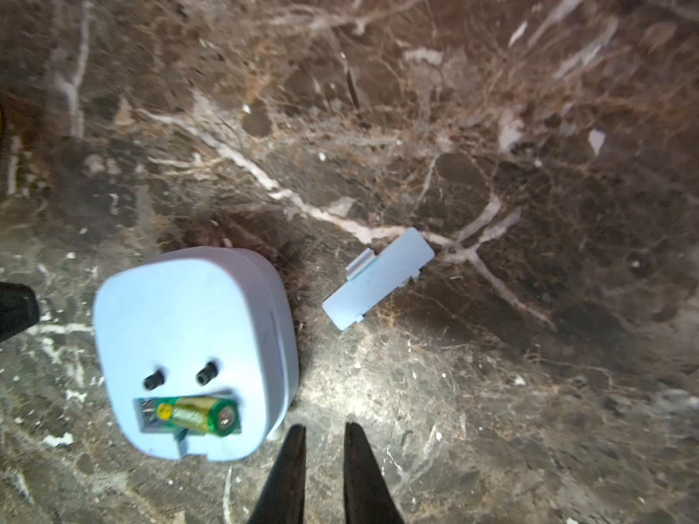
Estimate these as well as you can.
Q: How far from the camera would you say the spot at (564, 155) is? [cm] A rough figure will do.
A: about 13 centimetres
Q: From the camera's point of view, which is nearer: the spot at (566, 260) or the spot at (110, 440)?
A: the spot at (566, 260)
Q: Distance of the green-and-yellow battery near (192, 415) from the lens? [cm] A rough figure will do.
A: about 12 centimetres
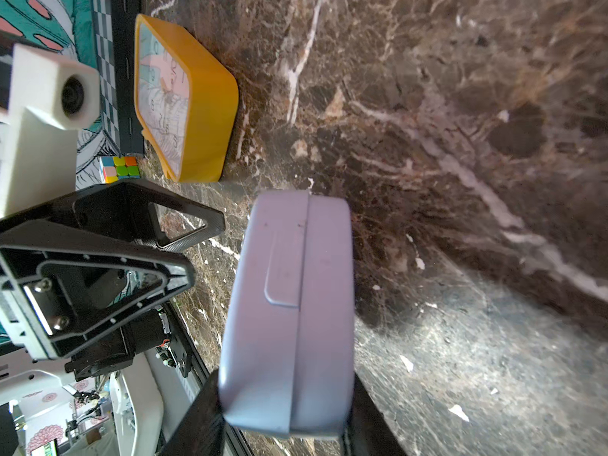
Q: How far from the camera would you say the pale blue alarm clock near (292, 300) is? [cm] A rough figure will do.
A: about 8 centimetres
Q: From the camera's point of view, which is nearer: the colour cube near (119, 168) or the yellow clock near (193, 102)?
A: the yellow clock
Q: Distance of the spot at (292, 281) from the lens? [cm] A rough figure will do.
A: about 8 centimetres
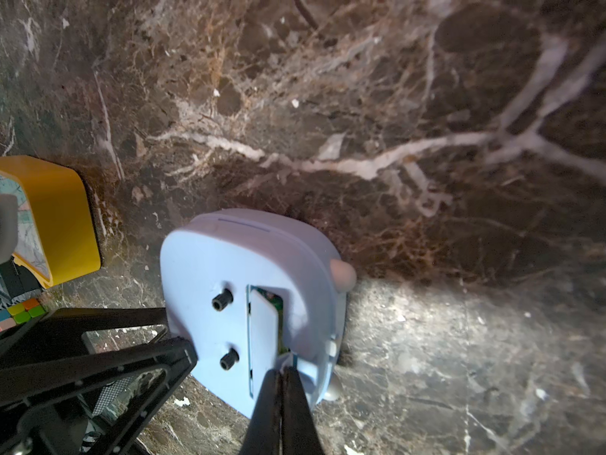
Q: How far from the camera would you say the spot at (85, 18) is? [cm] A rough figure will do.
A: about 16 centimetres
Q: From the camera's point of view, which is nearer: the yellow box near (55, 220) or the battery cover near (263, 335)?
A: the battery cover
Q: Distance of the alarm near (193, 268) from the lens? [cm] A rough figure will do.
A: about 11 centimetres
